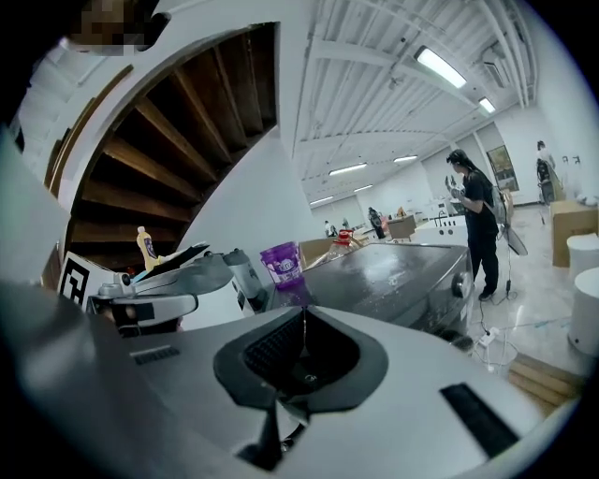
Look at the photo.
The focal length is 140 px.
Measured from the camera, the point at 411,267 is 33.3cm away.
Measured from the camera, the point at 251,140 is 148.0cm away.
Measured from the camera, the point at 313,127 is 198.4cm away.
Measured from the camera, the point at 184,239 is 137.7cm away.
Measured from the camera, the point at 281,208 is 163.9cm away.
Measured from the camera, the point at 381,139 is 268.2cm away.
